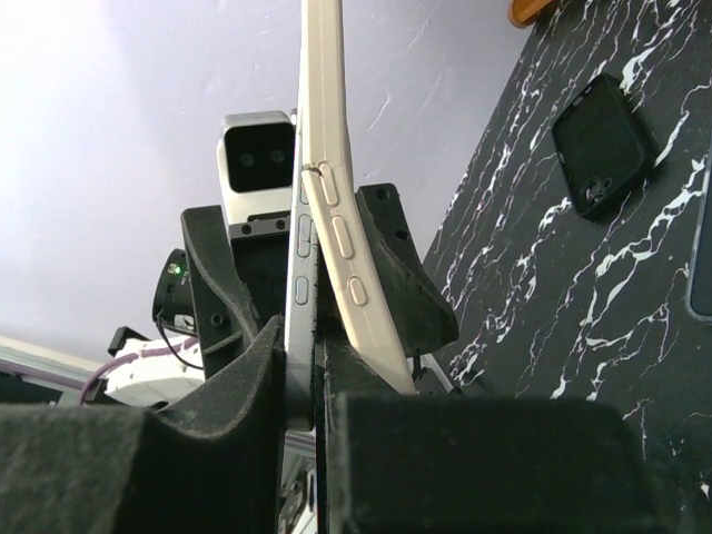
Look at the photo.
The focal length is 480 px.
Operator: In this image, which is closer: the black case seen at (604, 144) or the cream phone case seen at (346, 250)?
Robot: Closer: the cream phone case
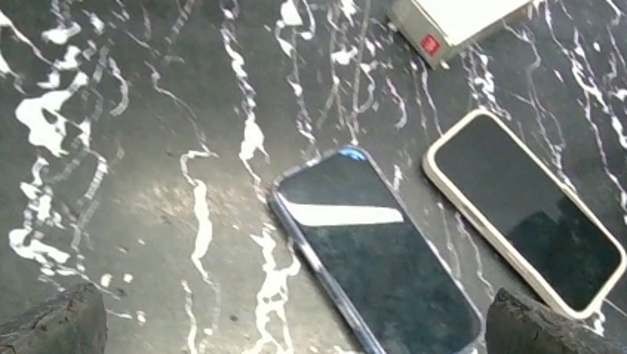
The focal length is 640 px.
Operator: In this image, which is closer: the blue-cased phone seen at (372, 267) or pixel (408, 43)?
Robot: Closer: the blue-cased phone seen at (372, 267)
